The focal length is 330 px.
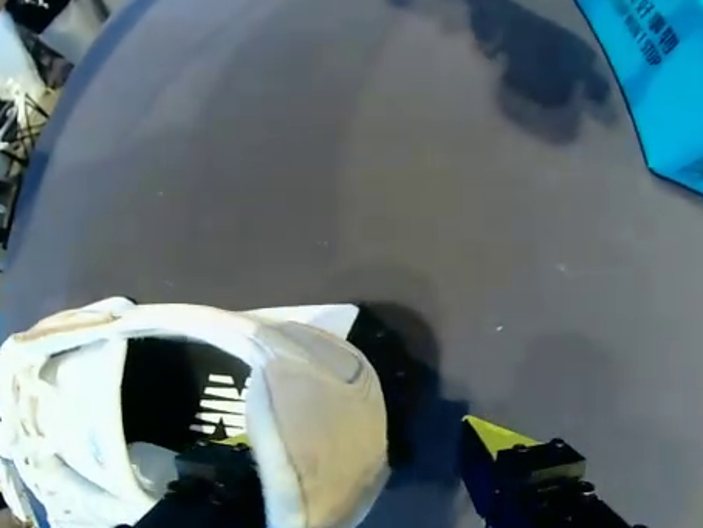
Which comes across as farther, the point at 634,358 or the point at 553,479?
the point at 634,358

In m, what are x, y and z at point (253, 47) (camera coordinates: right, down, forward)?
(-0.085, -0.181, 0.219)

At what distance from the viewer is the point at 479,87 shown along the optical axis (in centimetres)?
19.3

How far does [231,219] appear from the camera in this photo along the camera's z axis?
18.7 centimetres

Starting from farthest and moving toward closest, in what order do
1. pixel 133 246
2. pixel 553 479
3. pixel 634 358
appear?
1. pixel 133 246
2. pixel 634 358
3. pixel 553 479

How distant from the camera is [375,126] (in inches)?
7.52

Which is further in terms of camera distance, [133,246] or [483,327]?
[133,246]

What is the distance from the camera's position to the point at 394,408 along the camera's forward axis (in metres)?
0.158

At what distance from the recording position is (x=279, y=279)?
0.177 meters

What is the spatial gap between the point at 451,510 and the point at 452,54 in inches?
12.11

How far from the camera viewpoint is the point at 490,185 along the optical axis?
177mm

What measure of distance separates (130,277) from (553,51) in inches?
14.77

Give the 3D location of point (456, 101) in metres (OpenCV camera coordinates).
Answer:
(0.066, -0.111, 0.191)

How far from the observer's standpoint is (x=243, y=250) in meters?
0.182

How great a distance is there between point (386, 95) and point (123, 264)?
0.695 feet

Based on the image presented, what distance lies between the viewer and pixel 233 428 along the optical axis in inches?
5.06

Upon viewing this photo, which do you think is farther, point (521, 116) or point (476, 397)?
point (521, 116)

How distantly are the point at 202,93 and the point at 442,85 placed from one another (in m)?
0.179

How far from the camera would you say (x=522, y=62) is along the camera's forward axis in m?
0.197

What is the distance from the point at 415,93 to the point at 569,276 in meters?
0.152

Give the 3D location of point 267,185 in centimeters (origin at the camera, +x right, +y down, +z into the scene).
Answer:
(-5.1, -4.8, 18.9)

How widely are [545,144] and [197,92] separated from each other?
0.259 m

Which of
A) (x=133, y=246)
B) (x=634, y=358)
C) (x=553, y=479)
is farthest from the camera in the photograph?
(x=133, y=246)
